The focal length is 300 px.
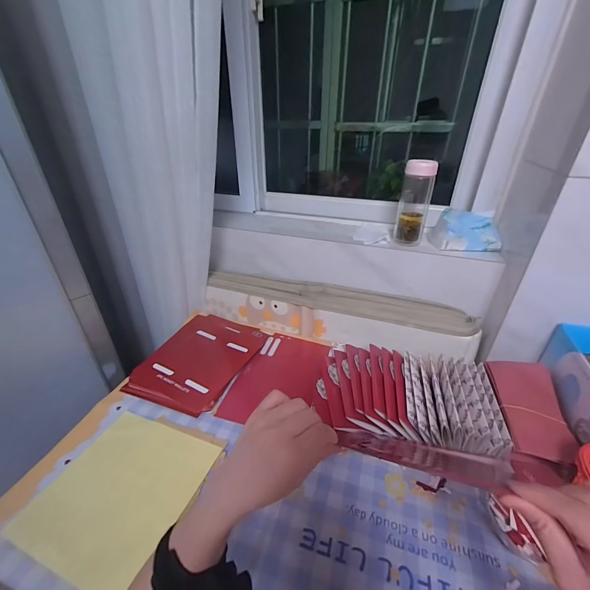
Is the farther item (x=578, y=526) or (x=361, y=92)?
(x=361, y=92)

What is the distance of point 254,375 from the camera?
0.687 m

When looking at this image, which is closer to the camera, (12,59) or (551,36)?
(551,36)

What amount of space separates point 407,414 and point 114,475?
0.449 m

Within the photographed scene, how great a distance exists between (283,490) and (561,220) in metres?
0.579

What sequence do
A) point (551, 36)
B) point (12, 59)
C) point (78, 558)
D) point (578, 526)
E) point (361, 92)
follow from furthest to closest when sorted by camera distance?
point (361, 92) > point (12, 59) > point (551, 36) > point (78, 558) > point (578, 526)

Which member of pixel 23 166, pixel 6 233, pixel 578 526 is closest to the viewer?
pixel 578 526

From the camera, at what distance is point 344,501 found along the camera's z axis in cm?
44.4

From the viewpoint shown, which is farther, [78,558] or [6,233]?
[6,233]

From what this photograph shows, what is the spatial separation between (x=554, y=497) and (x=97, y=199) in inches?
37.40

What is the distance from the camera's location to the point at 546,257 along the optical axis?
0.523 meters

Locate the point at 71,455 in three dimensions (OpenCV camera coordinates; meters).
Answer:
(-0.368, 0.264, 0.494)

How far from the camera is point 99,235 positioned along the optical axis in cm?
81.9

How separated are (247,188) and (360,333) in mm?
534

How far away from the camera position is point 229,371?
64.5 centimetres

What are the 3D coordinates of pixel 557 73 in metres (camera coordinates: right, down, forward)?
(0.492, -0.416, 0.563)

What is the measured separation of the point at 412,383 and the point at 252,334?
0.377 metres

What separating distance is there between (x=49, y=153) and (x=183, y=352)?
57.5 centimetres

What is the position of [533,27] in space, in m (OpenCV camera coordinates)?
(0.439, -0.492, 0.552)

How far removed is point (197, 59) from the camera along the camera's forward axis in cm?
54.6

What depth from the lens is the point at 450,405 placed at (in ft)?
1.657

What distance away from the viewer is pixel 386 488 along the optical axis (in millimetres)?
461

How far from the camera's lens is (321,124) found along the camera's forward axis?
99.9 centimetres
